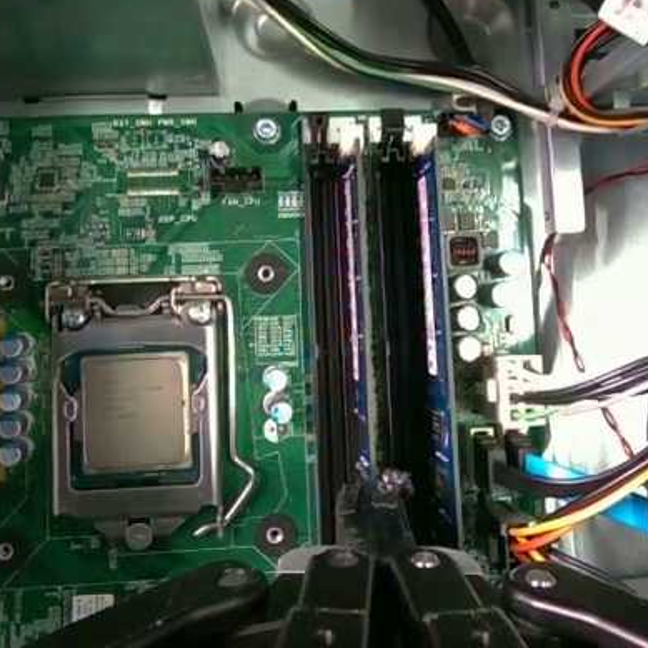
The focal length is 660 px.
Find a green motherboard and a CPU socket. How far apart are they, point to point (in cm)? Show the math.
Green motherboard: at (59, 402), depth ≈ 18.3 cm
CPU socket: at (140, 347), depth ≈ 18.7 cm
Offset across the image ≈ 2.6 cm
Depth offset = 18.7 − 18.3 = 0.4 cm
Total distance = √(offset across the image² + depth offset²) = √(2.6² + 0.4²) = 2.6 cm
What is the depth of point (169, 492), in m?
0.183
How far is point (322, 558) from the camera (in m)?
0.104
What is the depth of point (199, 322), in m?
0.191
